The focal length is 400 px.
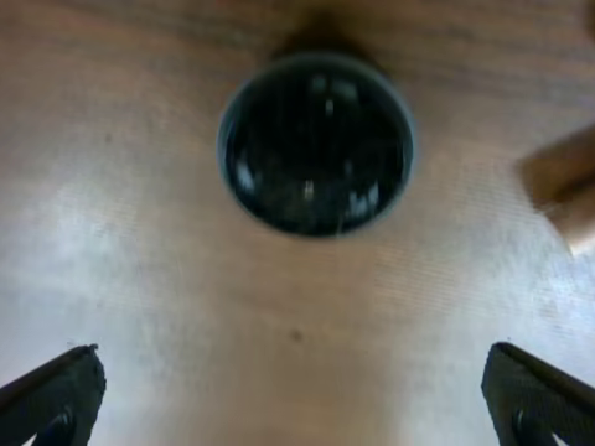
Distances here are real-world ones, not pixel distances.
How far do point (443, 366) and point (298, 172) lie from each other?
0.120 m

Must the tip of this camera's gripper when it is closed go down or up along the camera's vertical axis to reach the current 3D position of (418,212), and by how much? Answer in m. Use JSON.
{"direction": "up", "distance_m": 0.038}

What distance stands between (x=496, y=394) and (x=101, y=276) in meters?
0.149

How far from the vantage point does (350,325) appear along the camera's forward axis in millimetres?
168

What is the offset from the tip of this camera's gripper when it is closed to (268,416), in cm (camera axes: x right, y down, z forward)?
(-1.4, 6.6, 11.1)

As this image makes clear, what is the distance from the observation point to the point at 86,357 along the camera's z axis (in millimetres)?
88

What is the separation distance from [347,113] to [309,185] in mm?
22

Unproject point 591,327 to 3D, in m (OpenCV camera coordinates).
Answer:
(0.116, 0.041, 0.157)

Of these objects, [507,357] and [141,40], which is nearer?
[507,357]

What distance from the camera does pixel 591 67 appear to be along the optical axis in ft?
0.361

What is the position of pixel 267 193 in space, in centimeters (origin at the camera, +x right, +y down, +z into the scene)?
(-0.9, -0.8, 11.3)

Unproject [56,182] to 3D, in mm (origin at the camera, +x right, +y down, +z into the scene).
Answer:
(-88, -15, 145)

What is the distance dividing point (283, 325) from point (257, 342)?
1.7 centimetres

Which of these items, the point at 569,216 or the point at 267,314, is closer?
the point at 569,216

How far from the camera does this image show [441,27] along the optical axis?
10.9cm

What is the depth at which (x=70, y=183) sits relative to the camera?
0.145 m

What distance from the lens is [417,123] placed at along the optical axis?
123 mm

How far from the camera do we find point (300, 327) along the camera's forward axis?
171 mm

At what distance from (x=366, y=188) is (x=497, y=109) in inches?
1.87

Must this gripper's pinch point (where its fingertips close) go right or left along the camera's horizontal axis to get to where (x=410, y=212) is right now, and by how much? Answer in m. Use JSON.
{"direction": "right", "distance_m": 0.040}

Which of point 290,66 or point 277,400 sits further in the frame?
point 277,400

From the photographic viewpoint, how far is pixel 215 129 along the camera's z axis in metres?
0.130

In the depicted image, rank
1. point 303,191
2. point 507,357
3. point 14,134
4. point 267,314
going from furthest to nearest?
point 267,314 → point 14,134 → point 303,191 → point 507,357

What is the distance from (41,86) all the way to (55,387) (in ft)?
0.322

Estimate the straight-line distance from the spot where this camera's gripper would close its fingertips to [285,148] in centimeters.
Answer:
5.5

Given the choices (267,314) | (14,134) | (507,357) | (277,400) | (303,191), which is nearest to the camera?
(507,357)

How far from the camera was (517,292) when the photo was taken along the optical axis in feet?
0.498
